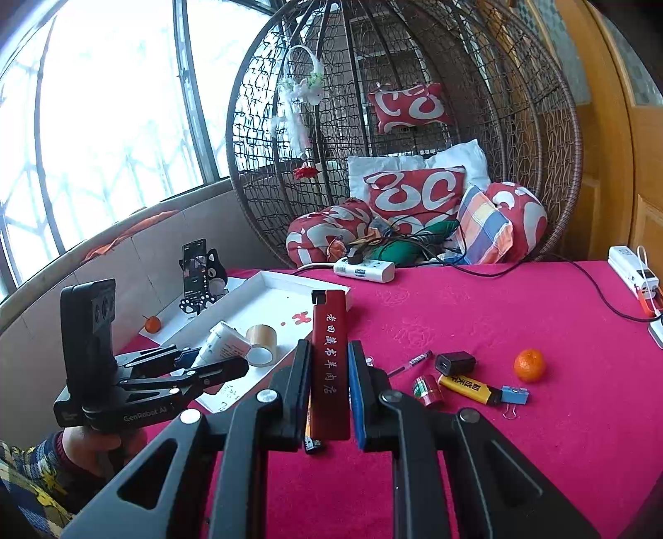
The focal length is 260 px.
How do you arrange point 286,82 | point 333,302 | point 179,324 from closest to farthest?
point 333,302 → point 179,324 → point 286,82

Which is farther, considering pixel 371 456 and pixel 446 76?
pixel 446 76

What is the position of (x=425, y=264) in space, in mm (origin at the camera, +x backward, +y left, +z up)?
(-552, -219, 35)

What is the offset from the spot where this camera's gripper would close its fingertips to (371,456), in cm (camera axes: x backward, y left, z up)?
(-8.3, -4.2, -14.2)

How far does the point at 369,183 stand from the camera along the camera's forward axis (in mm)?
900

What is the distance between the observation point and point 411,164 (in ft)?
3.039

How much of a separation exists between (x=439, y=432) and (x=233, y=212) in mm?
930

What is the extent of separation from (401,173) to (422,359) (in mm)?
768

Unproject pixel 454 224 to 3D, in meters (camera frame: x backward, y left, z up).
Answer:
(-0.698, -0.381, 0.169)

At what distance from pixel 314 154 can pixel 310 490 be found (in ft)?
3.384

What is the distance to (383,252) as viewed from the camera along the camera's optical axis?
63.9 cm

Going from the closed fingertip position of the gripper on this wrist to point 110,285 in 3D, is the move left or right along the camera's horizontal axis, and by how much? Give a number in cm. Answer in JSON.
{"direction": "left", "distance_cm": 19.8}

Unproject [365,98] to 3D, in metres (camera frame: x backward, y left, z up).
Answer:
(-0.871, -0.153, 0.765)

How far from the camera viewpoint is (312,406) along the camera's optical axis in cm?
9.5

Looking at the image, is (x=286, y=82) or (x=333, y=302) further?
(x=286, y=82)

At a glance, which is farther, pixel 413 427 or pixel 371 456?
pixel 371 456

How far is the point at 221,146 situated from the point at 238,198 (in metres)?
0.581

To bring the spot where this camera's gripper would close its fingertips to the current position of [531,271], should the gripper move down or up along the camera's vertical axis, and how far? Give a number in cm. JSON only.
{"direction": "up", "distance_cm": 5.3}

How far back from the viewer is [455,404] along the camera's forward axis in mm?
235

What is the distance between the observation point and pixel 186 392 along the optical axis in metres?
0.141

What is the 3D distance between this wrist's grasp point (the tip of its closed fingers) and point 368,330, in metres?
0.271

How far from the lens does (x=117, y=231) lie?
0.508 meters

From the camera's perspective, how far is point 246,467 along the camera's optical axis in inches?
1.81

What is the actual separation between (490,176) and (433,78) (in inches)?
17.51

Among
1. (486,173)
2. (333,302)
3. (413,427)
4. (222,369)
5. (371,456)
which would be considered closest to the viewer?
(413,427)

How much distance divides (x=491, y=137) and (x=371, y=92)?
0.514 metres

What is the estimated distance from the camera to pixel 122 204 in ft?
2.102
